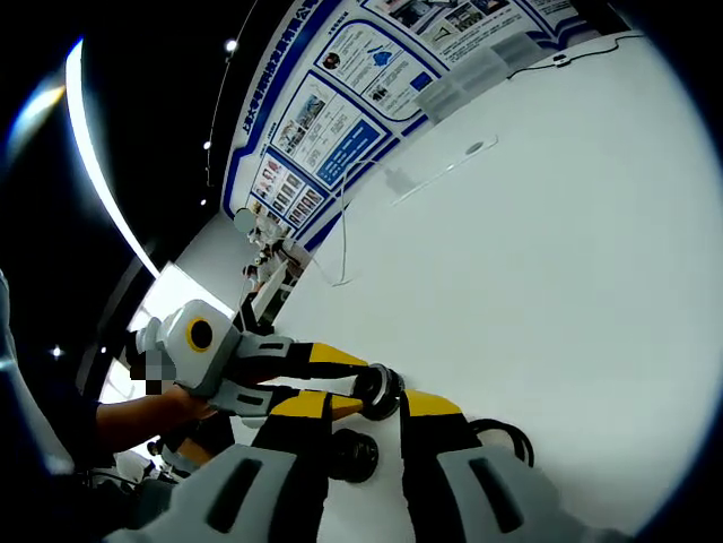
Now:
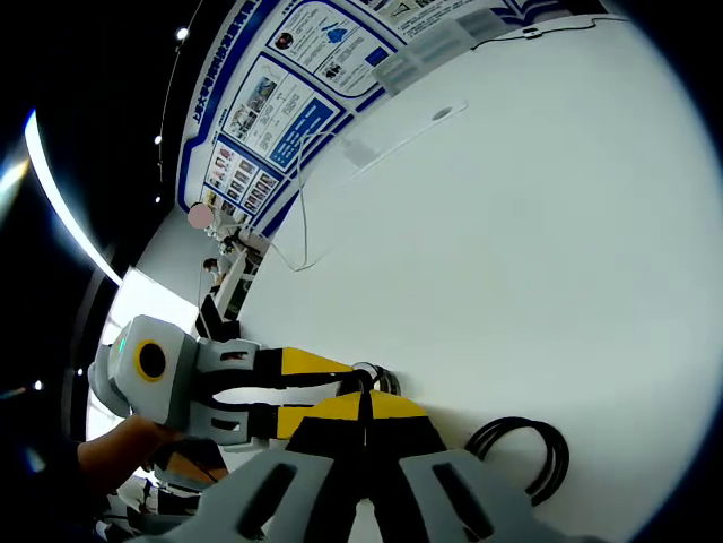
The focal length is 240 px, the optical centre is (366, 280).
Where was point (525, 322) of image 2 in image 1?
[511, 340]
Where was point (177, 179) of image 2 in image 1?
[224, 185]
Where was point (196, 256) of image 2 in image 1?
[235, 262]
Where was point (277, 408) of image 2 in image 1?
[298, 392]
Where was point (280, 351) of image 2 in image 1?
[311, 345]
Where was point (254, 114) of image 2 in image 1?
[303, 131]
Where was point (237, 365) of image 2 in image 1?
[272, 353]
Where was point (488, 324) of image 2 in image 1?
[482, 340]
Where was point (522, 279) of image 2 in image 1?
[515, 304]
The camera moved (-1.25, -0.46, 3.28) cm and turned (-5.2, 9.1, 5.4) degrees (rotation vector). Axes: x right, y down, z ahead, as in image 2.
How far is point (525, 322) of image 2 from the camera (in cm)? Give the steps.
In image 1: (511, 340)
Lens distortion: too large to triangulate
Depth by eye ≈ 9.9 cm
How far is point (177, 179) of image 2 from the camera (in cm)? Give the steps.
In image 1: (224, 185)
Lens distortion: too large to triangulate
Depth by eye ≈ 261.9 cm
